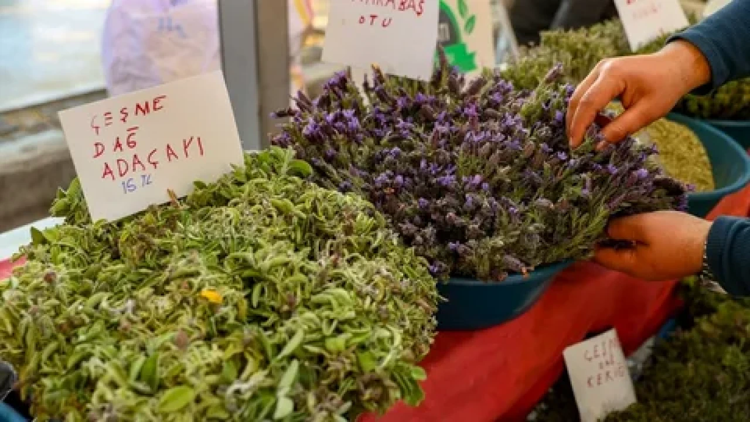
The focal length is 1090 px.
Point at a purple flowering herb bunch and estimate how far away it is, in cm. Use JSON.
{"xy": [473, 168], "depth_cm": 122.1}
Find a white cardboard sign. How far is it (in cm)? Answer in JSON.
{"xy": [152, 143], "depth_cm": 112.1}
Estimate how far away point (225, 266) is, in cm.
102.8
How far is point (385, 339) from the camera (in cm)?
99.0
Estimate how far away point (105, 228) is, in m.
1.10
